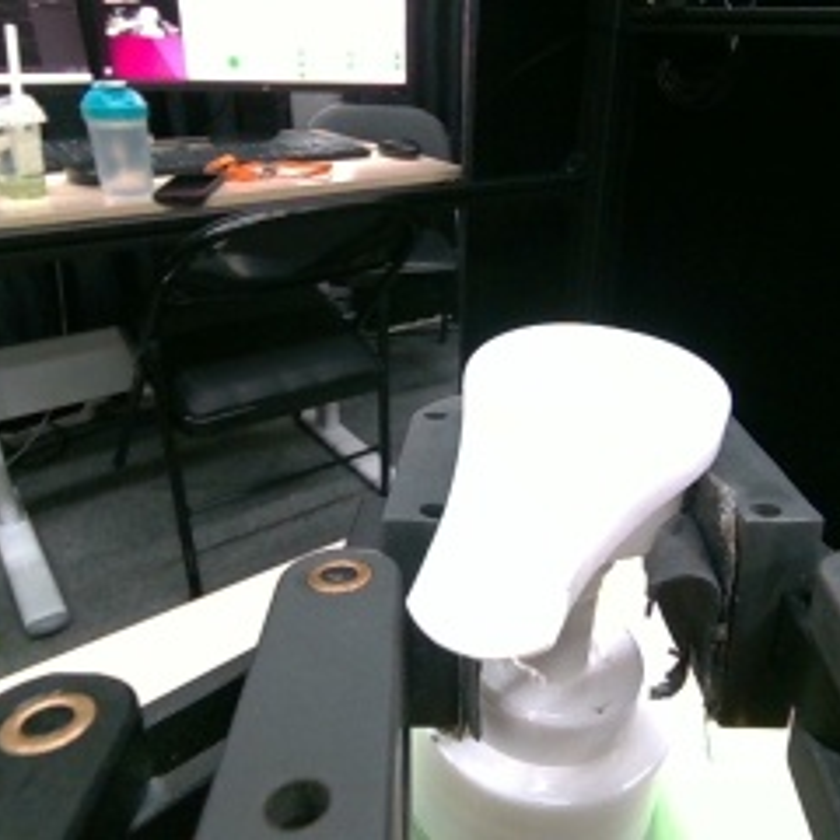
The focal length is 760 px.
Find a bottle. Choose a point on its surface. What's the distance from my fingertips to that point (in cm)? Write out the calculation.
Where the fingertips would meet: at (565, 471), depth: about 11.4 cm
Bottle: at (117, 113), depth: about 110.9 cm
Forward = object depth - fingertip depth = 110.9 - 11.4 = 99.5 cm
Right of the fingertips: about -57.3 cm
Down from the fingertips: about -45.9 cm
Straight-line distance = sqrt(forward^2 + right^2 + down^2) = sqrt(99.5^2 + (-57.3)^2 + (-45.9)^2) = 123.7 cm
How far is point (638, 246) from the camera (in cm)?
153.5
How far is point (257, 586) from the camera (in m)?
0.550
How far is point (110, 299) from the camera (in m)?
1.839
